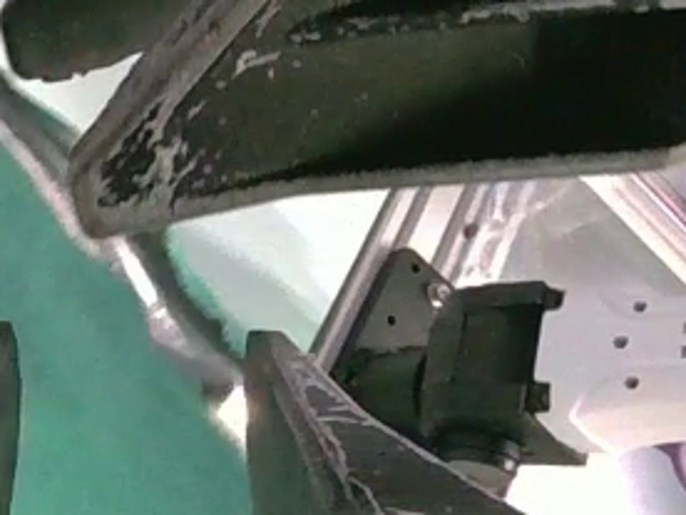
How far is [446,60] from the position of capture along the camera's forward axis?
137mm

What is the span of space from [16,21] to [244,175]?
45mm

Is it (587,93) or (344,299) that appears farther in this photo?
(344,299)

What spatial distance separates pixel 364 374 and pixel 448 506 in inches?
20.32

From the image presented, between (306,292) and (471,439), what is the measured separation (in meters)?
0.15

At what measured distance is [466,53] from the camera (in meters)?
0.14

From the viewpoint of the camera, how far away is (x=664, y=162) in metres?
0.14

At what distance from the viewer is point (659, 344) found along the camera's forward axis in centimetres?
47.3

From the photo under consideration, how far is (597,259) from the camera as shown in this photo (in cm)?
79.1

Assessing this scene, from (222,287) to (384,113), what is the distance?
0.46 m

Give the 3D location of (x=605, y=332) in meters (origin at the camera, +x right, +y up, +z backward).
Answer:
(0.109, -0.031, -0.489)

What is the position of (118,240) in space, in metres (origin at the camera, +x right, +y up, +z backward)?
(-0.030, 0.002, -0.138)

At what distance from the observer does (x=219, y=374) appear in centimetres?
14.5

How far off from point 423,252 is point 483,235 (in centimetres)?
5.6

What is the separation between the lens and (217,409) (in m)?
0.15

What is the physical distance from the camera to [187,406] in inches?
5.84

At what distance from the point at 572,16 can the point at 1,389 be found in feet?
0.28

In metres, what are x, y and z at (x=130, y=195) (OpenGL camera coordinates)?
(-0.027, 0.008, -0.130)

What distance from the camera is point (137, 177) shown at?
129 mm
